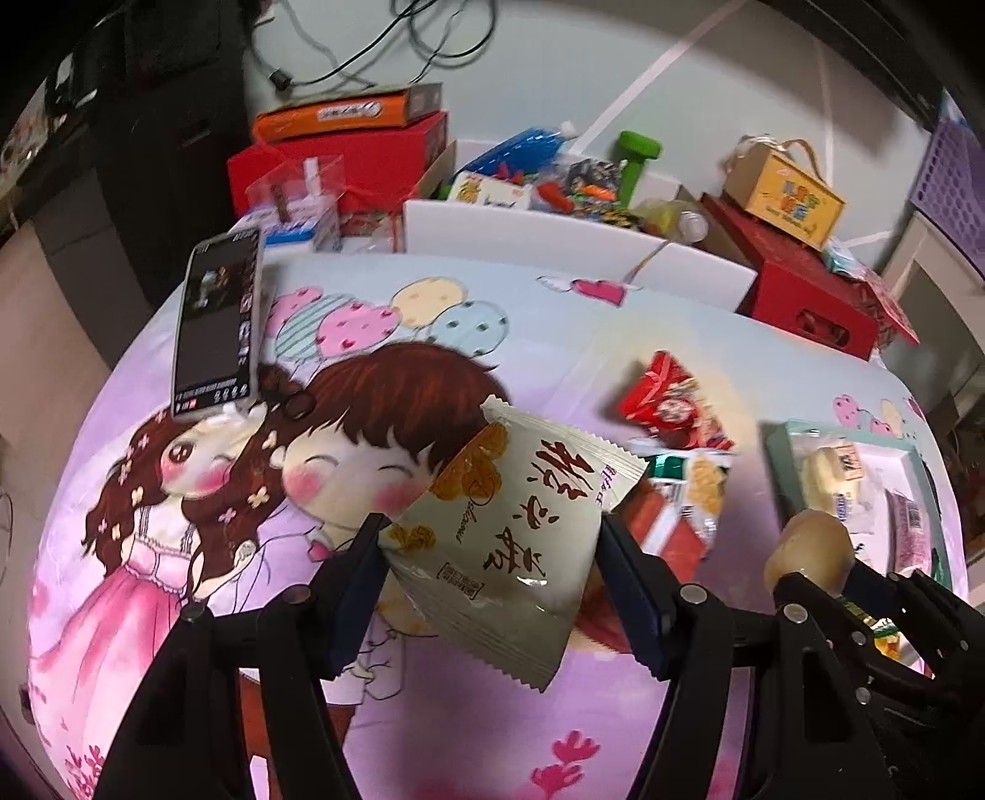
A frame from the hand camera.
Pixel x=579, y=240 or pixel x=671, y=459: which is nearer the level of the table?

Pixel x=579, y=240.

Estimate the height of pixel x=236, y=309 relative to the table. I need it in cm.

3.4cm.

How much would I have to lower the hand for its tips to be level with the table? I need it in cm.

6.5cm.

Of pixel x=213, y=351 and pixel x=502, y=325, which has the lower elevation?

Pixel x=502, y=325.

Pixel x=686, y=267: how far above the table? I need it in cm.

1.7cm.

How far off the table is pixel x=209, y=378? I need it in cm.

1.6cm.

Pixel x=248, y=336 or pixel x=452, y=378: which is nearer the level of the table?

Pixel x=452, y=378.

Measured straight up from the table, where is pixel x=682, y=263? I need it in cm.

2.0cm.

